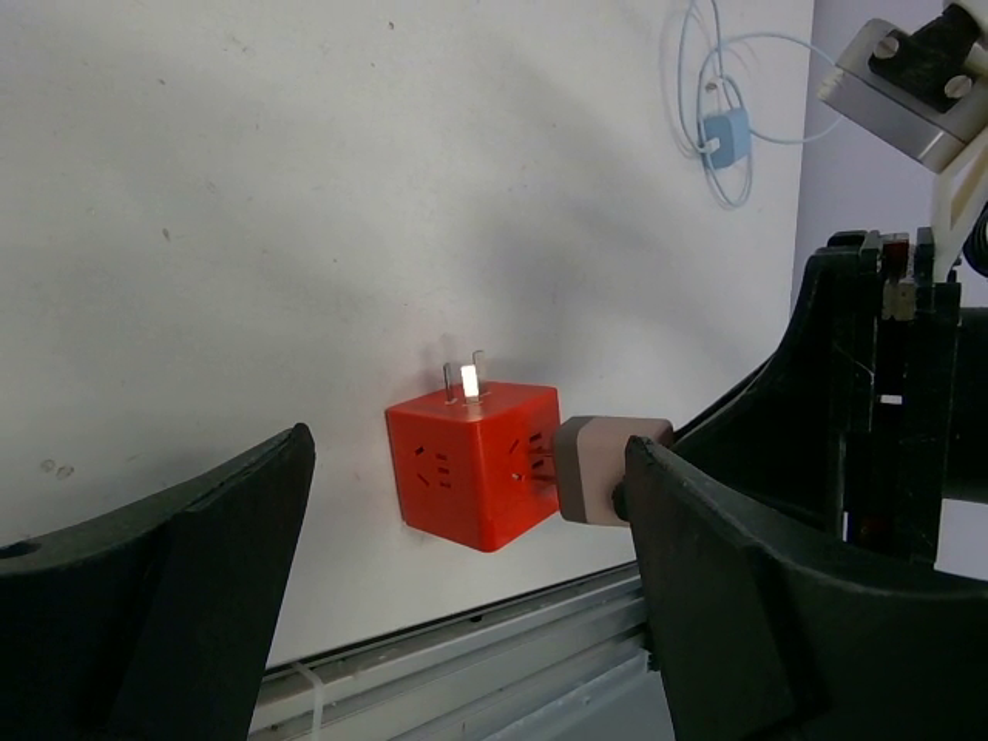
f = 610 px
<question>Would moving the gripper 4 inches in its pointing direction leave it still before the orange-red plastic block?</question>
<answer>No</answer>
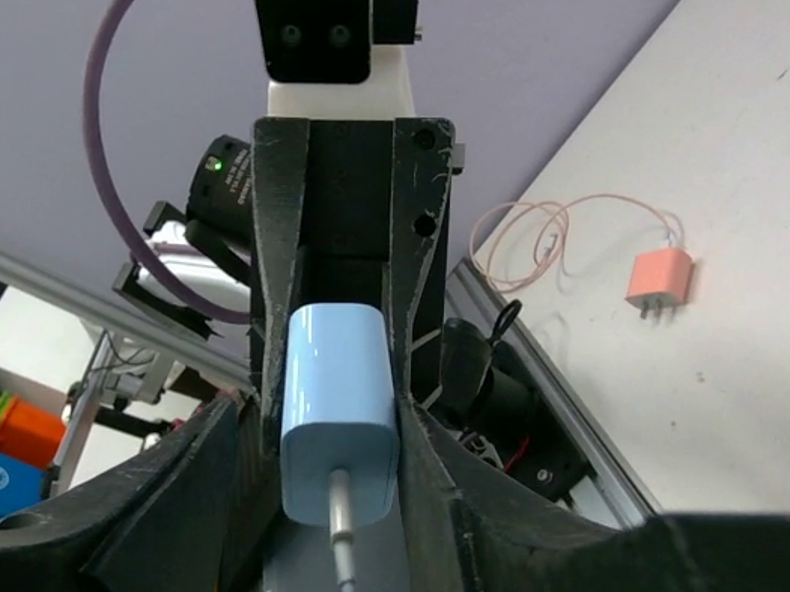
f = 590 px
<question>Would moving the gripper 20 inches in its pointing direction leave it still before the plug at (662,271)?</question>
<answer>No</answer>
